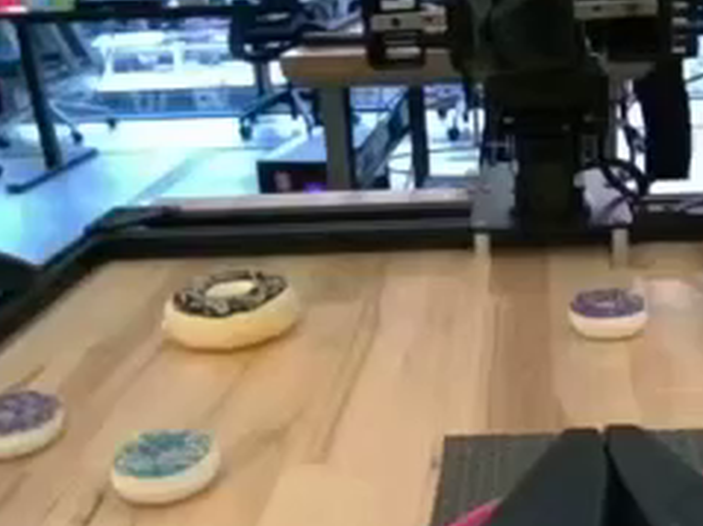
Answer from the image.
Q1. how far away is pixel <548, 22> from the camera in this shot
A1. 21 in.

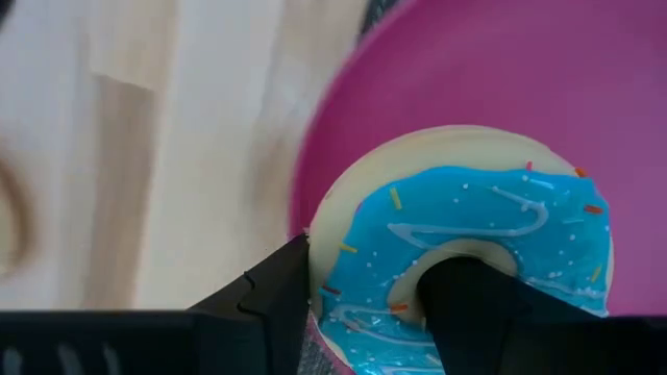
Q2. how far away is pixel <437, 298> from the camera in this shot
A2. 3 in.

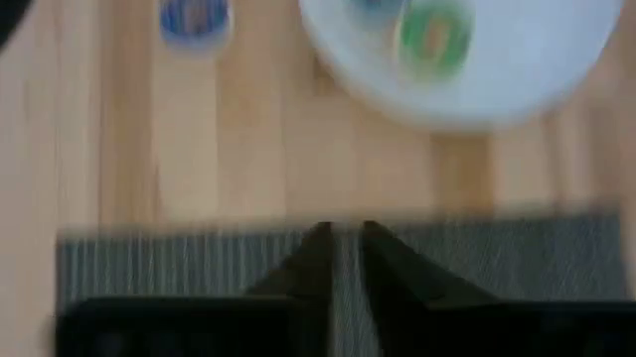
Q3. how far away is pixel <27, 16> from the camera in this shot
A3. 9 in.

